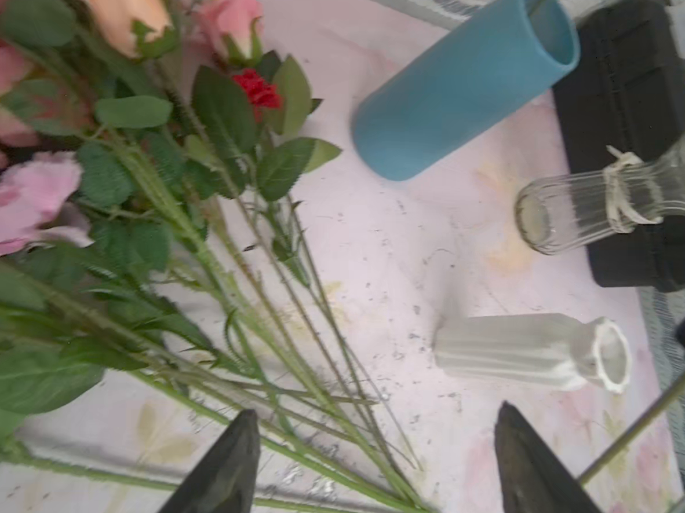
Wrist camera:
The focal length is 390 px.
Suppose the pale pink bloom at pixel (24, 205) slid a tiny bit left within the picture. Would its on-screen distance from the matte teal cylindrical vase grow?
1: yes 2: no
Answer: 1
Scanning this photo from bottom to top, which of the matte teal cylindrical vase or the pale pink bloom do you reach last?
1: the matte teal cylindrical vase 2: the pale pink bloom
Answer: 1
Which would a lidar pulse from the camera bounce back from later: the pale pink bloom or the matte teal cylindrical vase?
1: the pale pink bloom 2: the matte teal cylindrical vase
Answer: 2
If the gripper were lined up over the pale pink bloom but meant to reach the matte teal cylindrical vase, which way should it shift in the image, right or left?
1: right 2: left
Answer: 1
